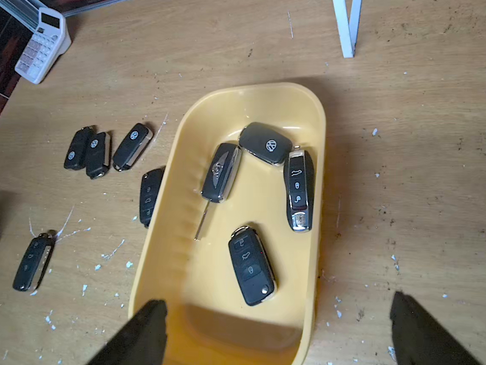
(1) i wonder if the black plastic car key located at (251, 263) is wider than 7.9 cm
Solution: No
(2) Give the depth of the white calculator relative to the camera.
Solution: 61.7 cm
